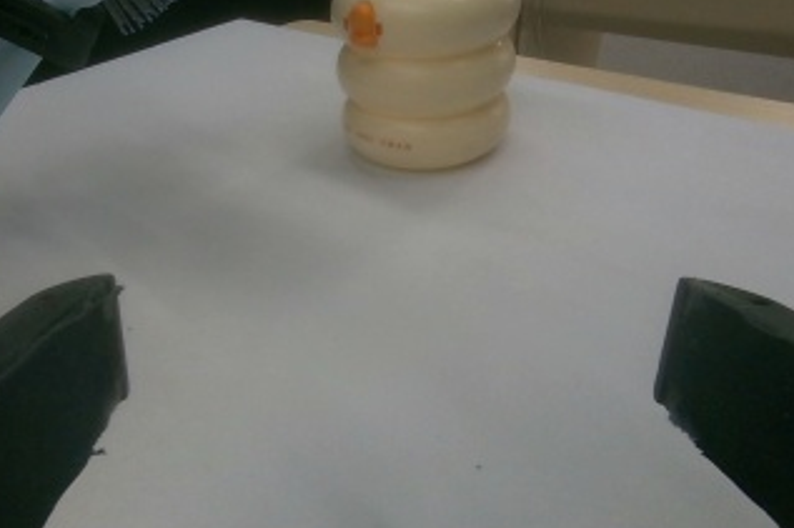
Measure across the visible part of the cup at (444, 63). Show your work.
Real span ≈ 9.9 cm
Edges: (336, 63), (514, 63)
Span in pixels = 514 − 336 = 178 px
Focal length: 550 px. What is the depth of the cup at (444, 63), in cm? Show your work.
Distance = focal length × real span ÷ span in pixels = 550 × 9.9 ÷ 178 = 30.6 cm
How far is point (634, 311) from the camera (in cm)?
21.9
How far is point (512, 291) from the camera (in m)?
0.23
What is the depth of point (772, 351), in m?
0.07
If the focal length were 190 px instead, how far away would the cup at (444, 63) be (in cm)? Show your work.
Distance = focal length × real span ÷ span in pixels = 190 × 9.9 ÷ 178 = 10.6 cm
